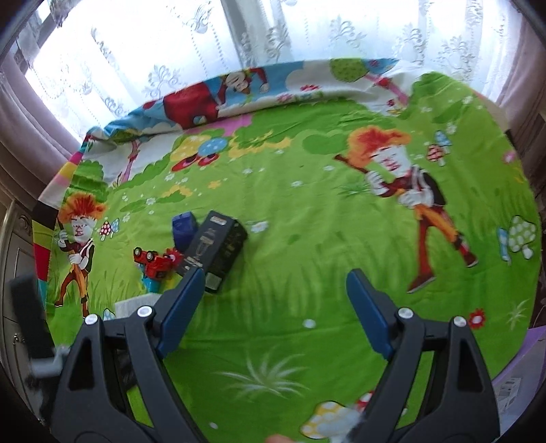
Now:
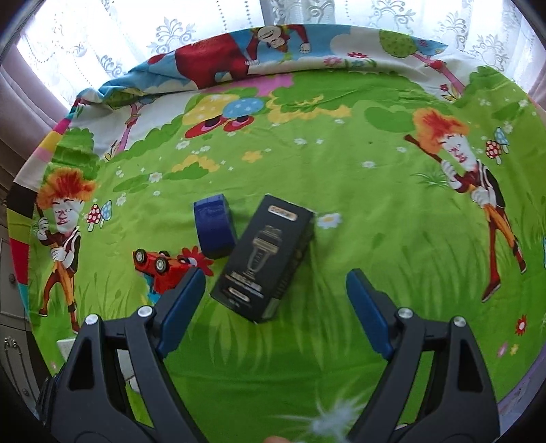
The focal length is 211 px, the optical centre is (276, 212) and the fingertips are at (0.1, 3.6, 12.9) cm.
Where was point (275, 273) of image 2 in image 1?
[210, 257]
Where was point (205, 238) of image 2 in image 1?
[178, 240]
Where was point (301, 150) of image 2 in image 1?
[246, 178]
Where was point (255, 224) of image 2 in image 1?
[202, 228]
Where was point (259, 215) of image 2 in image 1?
[205, 223]
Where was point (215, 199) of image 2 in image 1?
[187, 215]
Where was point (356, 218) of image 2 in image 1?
[279, 223]
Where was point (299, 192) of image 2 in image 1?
[239, 208]
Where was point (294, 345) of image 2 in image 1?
[232, 313]
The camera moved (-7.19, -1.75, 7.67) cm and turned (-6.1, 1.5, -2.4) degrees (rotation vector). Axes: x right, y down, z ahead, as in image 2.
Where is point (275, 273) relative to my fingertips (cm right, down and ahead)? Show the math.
Same point in image 1: (210, 257)
Lens distortion: too large to triangulate
Estimated depth ~ 12.5 cm
Right of the camera = (x - centre x) * depth / focal length = (275 - 276) * 12.5 / 211 = -0.1 cm
Down from the camera = (y - centre y) * depth / focal length = (273 - 212) * 12.5 / 211 = 3.6 cm
From the fingertips = (right, down, depth) - fingertips = (-0.1, 3.6, 12.5) - (0.1, 3.6, 12.9) = (-0.2, 0.0, -0.4) cm
Would the fingertips close on that exact spot? yes
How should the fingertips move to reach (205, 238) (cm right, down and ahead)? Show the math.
Same point in image 1: (178, 240)
Lens distortion: too large to triangulate
Estimated depth ~ 15.9 cm
Right of the camera ~ -5.5 cm
Down from the camera ~ 2.0 cm
From the fingertips = (right, down, depth) - fingertips = (-5.5, 2.0, 15.9) - (0.1, 3.6, 12.9) = (-5.6, -1.6, 3.0) cm
Would the fingertips close on that exact spot? no
